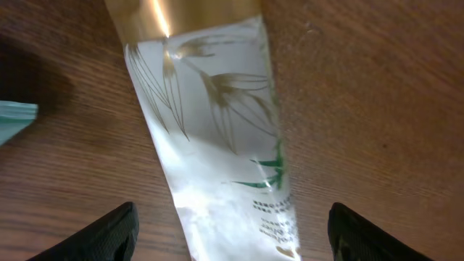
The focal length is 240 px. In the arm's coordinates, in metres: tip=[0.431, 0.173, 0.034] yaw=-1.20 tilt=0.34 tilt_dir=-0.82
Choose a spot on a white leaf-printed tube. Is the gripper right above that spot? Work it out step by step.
White leaf-printed tube: pixel (193, 40)
Spot straight below the gripper: (210, 178)
Offset right in the picture ≈ -0.007 m
Offset up in the picture ≈ 0.068 m
Picture right, in the arm's axes = (cos(yaw), sin(yaw)) = (cos(-1.20), sin(-1.20)) = (0.362, -0.932)
Picture up, in the arm's axes = (-sin(yaw), cos(yaw)) = (0.932, 0.362)
Move = offset right * picture right + offset up * picture up = -0.007 * (0.362, -0.932) + 0.068 * (0.932, 0.362) = (0.061, 0.031) m
New position = tip + move = (0.431, 0.173) + (0.061, 0.031) = (0.492, 0.204) m
Distance to move = sqrt(0.061^2 + 0.031^2) = 0.068 m
Lined up (within 0.02 m)? 0.068 >= 0.02, so no
